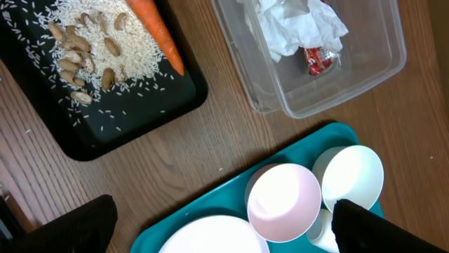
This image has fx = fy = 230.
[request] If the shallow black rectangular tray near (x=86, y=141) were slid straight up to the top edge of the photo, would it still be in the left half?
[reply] Yes.
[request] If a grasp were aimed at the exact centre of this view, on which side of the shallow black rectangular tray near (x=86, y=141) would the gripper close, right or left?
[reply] Right.
